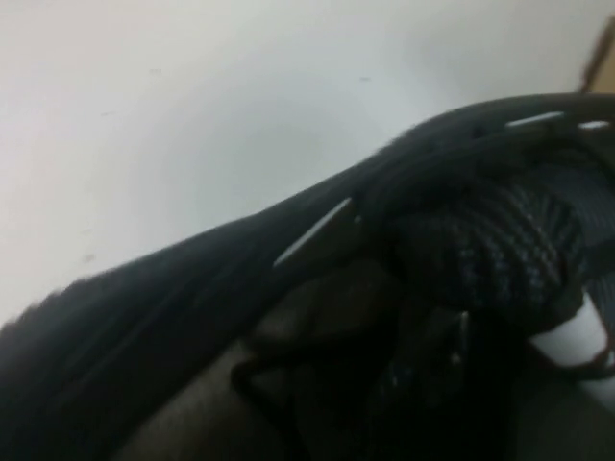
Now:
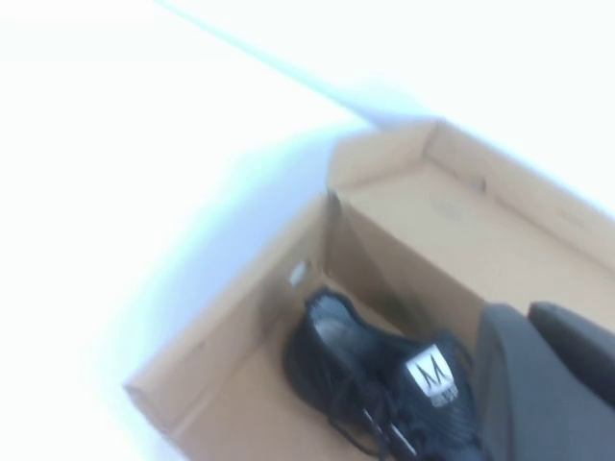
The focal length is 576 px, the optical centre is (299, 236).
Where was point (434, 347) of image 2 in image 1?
out of view
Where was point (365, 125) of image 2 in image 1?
out of view
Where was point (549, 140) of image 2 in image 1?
out of view
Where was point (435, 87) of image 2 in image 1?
out of view
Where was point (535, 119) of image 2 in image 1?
out of view
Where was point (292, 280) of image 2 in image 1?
out of view
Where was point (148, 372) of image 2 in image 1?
out of view
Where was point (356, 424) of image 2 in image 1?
out of view
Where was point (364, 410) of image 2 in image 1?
out of view
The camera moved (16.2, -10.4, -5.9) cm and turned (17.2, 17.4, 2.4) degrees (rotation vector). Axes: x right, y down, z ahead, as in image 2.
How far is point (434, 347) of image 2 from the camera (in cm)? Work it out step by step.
In image 1: out of view, so can't triangulate
Estimated depth ≈ 39.2 cm
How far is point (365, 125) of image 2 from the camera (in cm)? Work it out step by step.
In image 1: out of view, so can't triangulate
Estimated depth ≈ 65.7 cm
